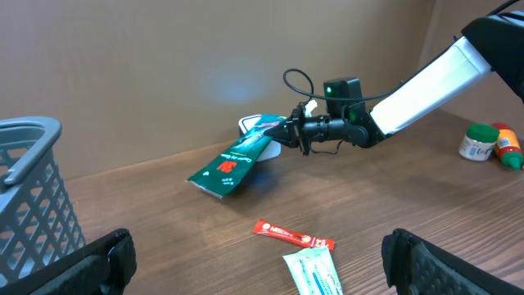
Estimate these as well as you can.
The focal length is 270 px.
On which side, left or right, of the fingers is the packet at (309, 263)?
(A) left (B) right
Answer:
B
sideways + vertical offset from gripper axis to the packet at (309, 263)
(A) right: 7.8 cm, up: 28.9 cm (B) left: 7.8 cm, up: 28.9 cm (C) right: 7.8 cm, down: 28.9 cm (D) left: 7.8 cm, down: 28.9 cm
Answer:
C
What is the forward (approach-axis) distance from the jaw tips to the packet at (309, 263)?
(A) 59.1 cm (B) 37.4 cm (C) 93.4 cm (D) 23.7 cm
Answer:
D
